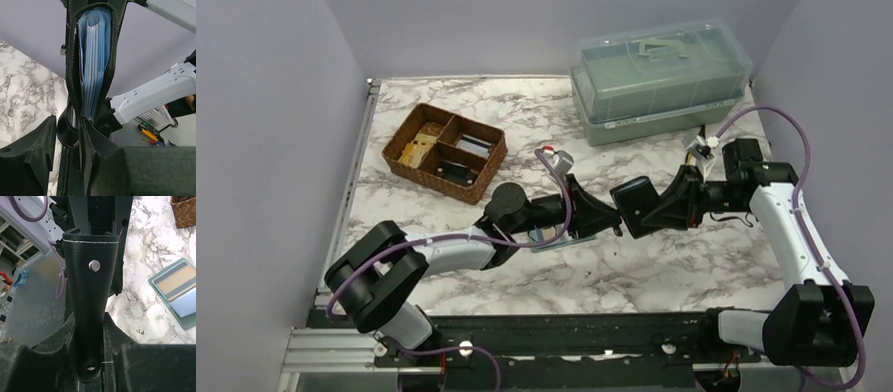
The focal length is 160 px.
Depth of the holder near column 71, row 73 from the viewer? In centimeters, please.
I'd estimate 10.2 cm.

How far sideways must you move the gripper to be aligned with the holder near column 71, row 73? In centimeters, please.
Probably 0.5 cm to the right.

